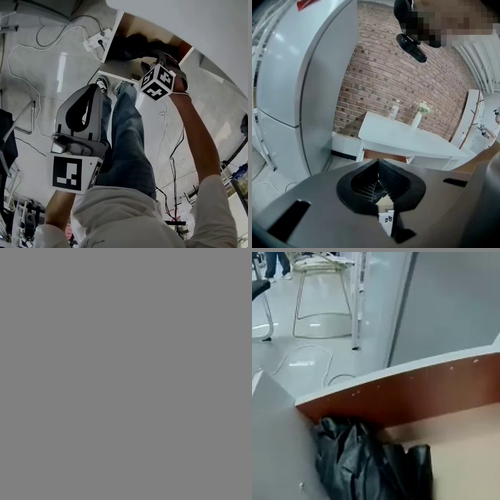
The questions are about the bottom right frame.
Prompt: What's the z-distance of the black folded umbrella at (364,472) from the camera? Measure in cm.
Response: 13.9 centimetres.

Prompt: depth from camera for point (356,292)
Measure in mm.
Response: 936 millimetres, roughly.

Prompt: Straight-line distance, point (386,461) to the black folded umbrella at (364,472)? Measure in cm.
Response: About 2.4 centimetres, straight-line.

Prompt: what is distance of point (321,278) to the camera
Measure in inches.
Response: Close to 85.5 inches.

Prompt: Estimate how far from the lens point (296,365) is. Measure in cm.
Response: Close to 98.6 centimetres.

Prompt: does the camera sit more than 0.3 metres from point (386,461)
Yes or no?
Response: No.

